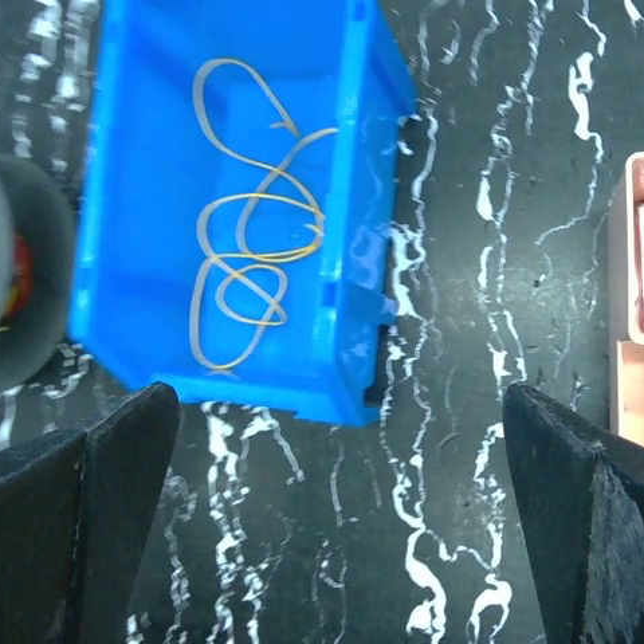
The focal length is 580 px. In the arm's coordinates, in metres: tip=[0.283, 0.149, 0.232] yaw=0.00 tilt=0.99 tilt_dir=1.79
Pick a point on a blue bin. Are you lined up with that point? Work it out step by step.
Blue bin: pixel (317, 46)
Spot straight below the gripper: (465, 383)
Error right in the image ≈ -0.077 m
Error up in the image ≈ 0.206 m
Image right, in the arm's axes = (cos(yaw), sin(yaw)) = (cos(0.00), sin(0.00)) = (1.000, 0.000)
Image up, in the arm's axes = (-sin(yaw), cos(yaw)) = (0.000, 1.000)
Move = error right × image right + error up × image up = -0.077 × (1.000, 0.000) + 0.206 × (0.000, 1.000) = (-0.077, 0.206) m
New position = tip + move = (0.283, 0.149) + (-0.077, 0.206) = (0.206, 0.355) m
Length of the move = √((-0.077)² + 0.206²) = 0.220 m
Lined up (within 0.02 m)? 0.220 ≥ 0.02, so no
